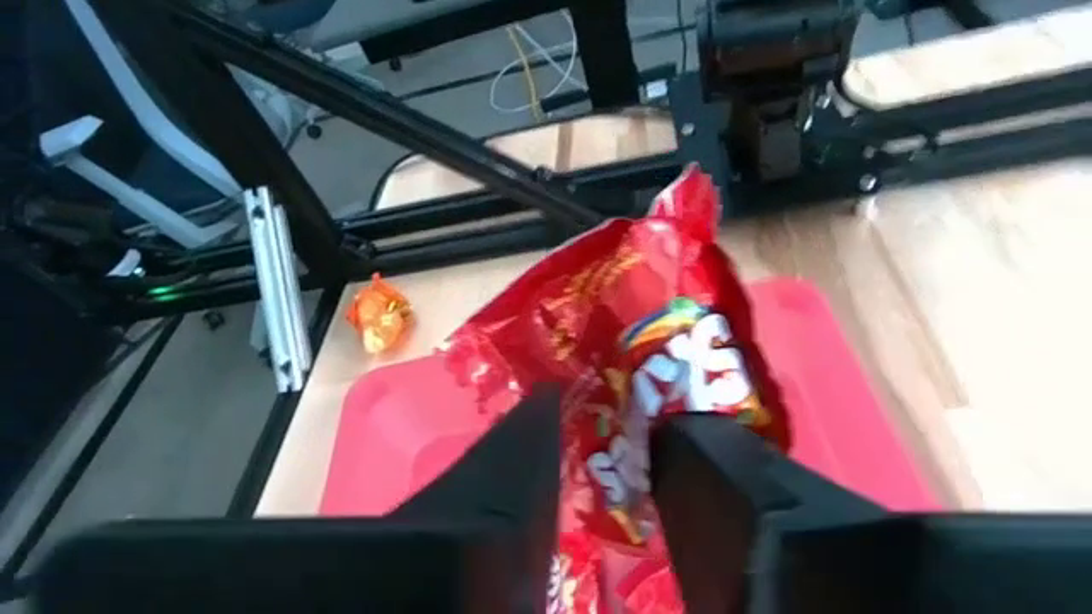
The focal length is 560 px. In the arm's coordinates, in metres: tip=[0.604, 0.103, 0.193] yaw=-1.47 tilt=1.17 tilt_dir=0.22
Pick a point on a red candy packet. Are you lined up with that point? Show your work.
Red candy packet: at (657, 367)
Spot straight below the gripper: (610, 400)
Error right in the picture ≈ 0.011 m
Error up in the picture ≈ -0.004 m
Picture right, in the arm's axes = (cos(yaw), sin(yaw)) = (cos(-1.47), sin(-1.47)) = (0.101, -0.995)
Picture up, in the arm's axes = (-sin(yaw), cos(yaw)) = (0.995, 0.101)
Move = error right × picture right + error up × picture up = 0.011 × (0.101, -0.995) + (-0.004) × (0.995, 0.101) = (-0.003, -0.011) m
New position = tip + move = (0.604, 0.103) + (-0.003, -0.011) = (0.601, 0.092) m
Distance to move = √((-0.003)² + (-0.011)²) = 0.011 m
Lined up (within 0.02 m)? 0.011 < 0.02, so yes
